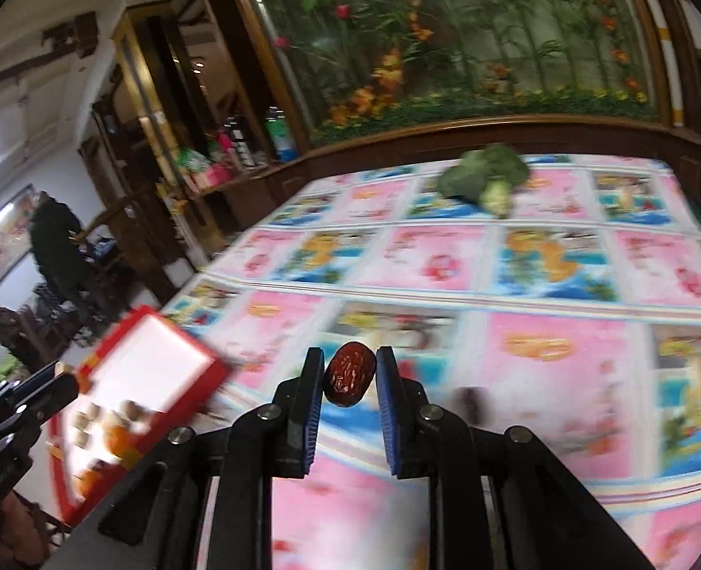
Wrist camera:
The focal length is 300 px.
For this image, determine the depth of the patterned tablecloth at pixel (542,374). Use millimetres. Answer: Looks like 162 millimetres.
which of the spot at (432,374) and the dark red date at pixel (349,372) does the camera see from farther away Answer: It would be the spot at (432,374).
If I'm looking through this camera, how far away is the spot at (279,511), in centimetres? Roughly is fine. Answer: About 14 centimetres from the camera.
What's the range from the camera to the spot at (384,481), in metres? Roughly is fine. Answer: About 0.15 metres.
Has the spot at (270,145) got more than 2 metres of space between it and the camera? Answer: no
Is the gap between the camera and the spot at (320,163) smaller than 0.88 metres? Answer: no
